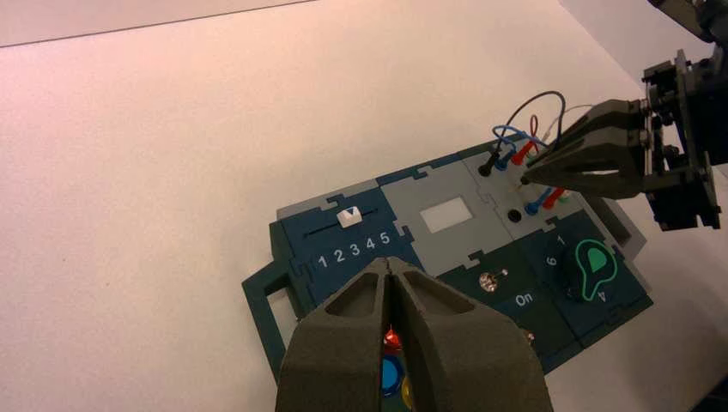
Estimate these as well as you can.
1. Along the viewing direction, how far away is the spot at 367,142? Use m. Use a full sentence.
The depth of the spot at 367,142 is 0.493 meters.
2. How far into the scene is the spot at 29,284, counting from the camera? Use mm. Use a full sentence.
The depth of the spot at 29,284 is 346 millimeters.
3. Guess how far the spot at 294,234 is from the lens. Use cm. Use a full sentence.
The depth of the spot at 294,234 is 32.2 centimeters.
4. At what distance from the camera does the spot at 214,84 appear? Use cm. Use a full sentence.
In this image, the depth of the spot at 214,84 is roughly 49.0 centimeters.
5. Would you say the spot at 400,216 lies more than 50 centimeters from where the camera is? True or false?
False
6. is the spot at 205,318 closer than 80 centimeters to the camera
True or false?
True
